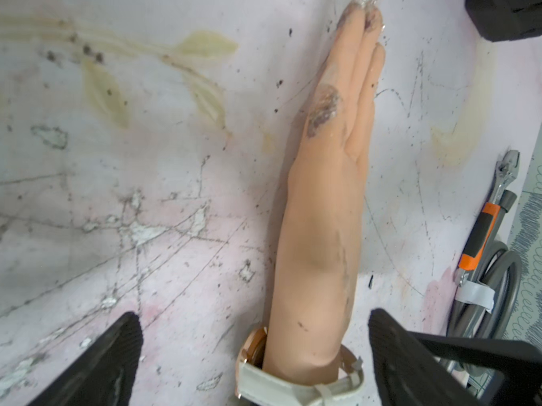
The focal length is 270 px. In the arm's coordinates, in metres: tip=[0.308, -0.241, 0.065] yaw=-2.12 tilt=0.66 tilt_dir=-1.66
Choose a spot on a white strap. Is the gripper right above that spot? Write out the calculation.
White strap: at (474, 293)
Where the gripper would land: (197, 265)
Gap right in the image: about 0.367 m
Gap up in the image: about -0.142 m
Image right, in the arm's axes = (cos(yaw), sin(yaw)) = (cos(-2.12), sin(-2.12)) = (-0.522, -0.853)
Image up, in the arm's axes = (-sin(yaw), cos(yaw)) = (0.853, -0.522)
Move = gap right * image right + gap up * image up = 0.367 * (-0.522, -0.853) + (-0.142) * (0.853, -0.522) = (-0.313, -0.239) m
Goal = tip + move = (0.308, -0.241) + (-0.313, -0.239) = (-0.005, -0.480) m
Distance to move = sqrt((-0.313)^2 + (-0.239)^2) = 0.394 m
Lined up (within 0.02 m)? 0.394 >= 0.02, so no
